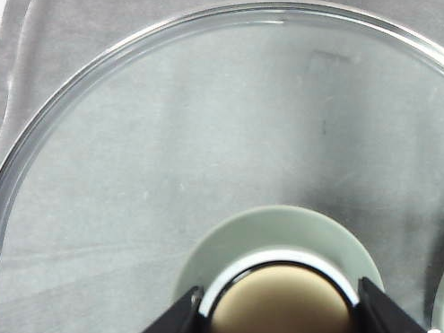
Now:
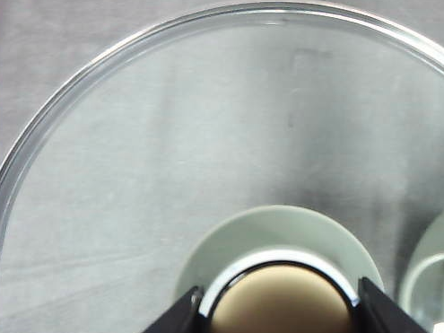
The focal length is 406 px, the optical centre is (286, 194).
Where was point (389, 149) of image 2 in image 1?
[423, 161]
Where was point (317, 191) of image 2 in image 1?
[349, 200]
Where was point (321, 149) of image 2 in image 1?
[354, 158]
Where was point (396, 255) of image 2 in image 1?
[426, 268]
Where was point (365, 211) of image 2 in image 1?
[396, 222]
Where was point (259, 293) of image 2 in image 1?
moved
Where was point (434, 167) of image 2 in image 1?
out of view
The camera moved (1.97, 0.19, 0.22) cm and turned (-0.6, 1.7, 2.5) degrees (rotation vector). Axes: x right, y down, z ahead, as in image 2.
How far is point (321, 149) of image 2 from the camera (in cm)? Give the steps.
In image 1: (354, 158)
Lens distortion: small
Without the rotation = (354, 158) rotated by (0.6, -1.7, -2.5) degrees = (340, 151)
Parallax in x = 340 − 321 = 19 px
Pixels from centre = 340 − 286 = 54 px
Depth = (focal length × move right − pixels from centre × move ahead) / parallax = (406 × 1.97 − 54 × 0.22) / 19 = (799.82 − 11.88) / 19 = 787.94 / 19 = 41.5 cm
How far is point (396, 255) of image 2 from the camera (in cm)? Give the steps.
In image 1: (426, 268)
Lens distortion: small
Without the rotation = (426, 268) rotated by (0.6, -1.7, -2.5) degrees = (415, 257)
Parallax in x = 415 − 396 = 19 px
Pixels from centre = 415 − 286 = 129 px
Depth = (focal length × move right − pixels from centre × move ahead) / parallax = (406 × 1.97 − 129 × 0.22) / 19 = (799.82 − 28.38) / 19 = 771.44 / 19 = 40.6 cm
